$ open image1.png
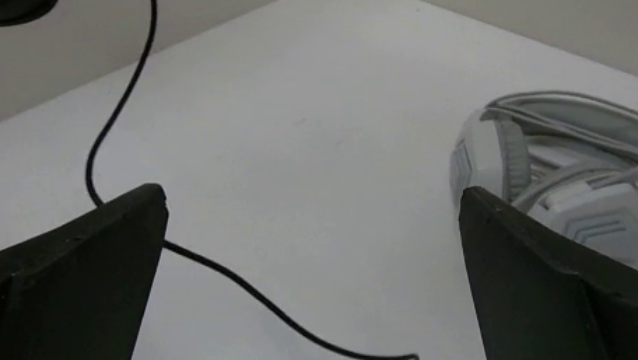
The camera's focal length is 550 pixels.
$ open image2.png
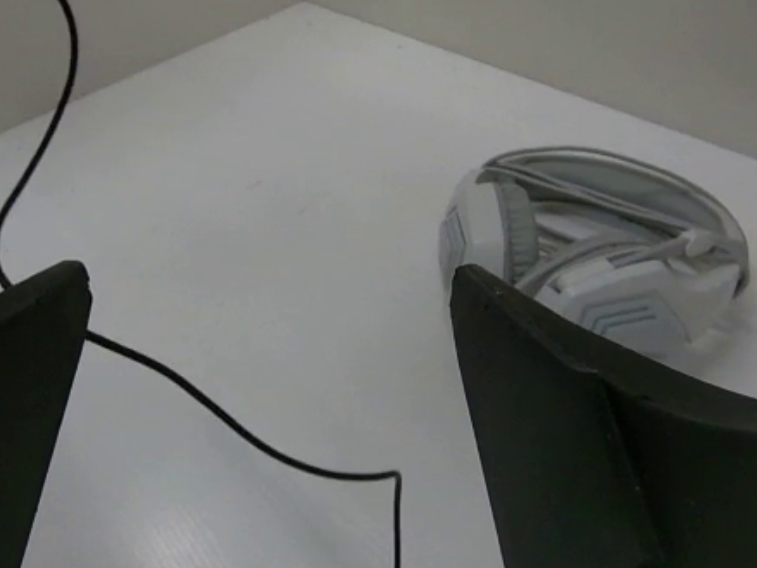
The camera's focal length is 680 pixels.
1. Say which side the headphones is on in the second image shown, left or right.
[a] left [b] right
b
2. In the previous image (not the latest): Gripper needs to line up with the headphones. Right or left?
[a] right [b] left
a
